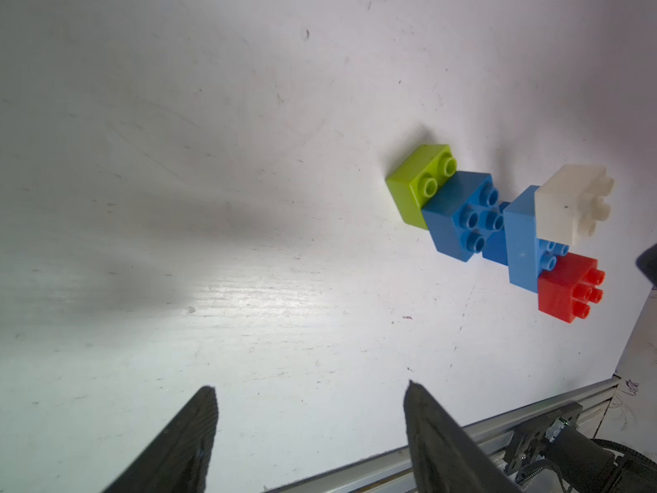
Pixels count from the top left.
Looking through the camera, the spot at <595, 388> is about 52 cm away.
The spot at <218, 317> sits 13 cm from the camera.
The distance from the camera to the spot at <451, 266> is 21 cm.
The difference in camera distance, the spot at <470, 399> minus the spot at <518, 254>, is 9 cm.
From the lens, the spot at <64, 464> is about 11 cm away.
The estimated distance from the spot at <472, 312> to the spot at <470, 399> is 10 cm.
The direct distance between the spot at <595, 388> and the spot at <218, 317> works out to 68 cm.
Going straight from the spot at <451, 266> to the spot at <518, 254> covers 4 cm.
